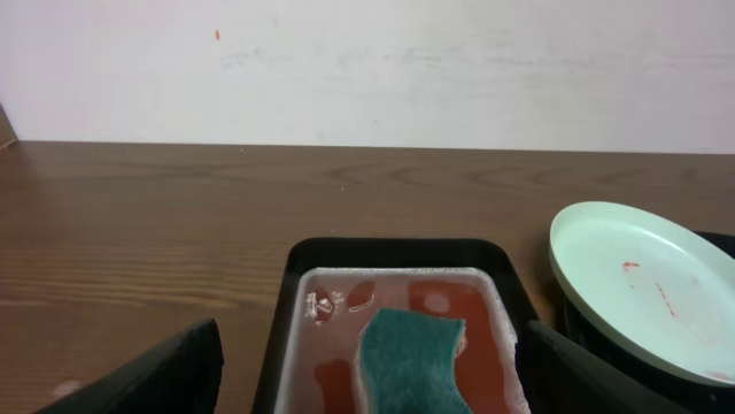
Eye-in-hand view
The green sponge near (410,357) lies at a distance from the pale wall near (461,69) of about 43.4 centimetres.
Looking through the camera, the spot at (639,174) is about 55.4 centimetres away.
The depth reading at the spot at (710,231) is 42.9 centimetres.
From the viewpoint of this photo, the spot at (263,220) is 41.8 centimetres away.
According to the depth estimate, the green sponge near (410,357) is 24.3 centimetres from the camera.
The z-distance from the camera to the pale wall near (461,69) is 54.1 centimetres.
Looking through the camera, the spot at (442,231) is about 41.2 centimetres away.
